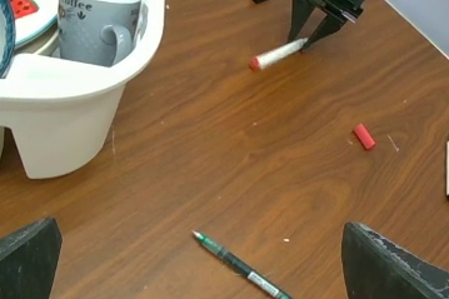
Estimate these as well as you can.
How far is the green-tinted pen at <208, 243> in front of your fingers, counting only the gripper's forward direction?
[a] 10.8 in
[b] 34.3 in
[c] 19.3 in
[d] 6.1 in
[d] 6.1 in
